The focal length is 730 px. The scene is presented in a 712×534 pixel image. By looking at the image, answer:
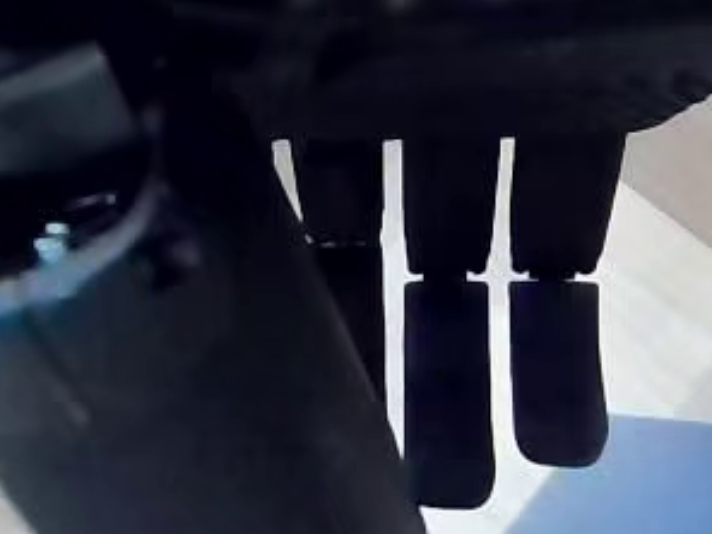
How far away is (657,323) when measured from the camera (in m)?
0.494

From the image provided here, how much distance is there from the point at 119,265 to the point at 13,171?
12mm

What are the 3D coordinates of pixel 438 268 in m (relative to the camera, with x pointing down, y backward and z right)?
(0.000, -0.142, 0.016)

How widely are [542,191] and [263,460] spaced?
0.090 meters

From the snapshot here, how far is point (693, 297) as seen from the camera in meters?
0.497

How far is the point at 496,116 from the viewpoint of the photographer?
8.6 centimetres

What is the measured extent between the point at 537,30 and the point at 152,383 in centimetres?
3.9

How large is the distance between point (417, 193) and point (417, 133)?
1.73 inches

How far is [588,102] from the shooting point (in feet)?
0.266

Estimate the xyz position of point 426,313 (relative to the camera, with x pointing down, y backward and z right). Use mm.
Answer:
(9, -143, 14)

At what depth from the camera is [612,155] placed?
0.131 m

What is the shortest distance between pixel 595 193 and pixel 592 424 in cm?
4.5

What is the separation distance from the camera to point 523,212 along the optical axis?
0.460 feet

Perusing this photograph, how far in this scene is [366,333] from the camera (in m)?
0.140

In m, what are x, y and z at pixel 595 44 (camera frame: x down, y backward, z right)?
(-0.018, -0.060, 0.019)

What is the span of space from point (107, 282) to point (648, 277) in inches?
19.71

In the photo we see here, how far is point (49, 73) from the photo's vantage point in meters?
0.050

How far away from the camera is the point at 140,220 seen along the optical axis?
0.166 ft
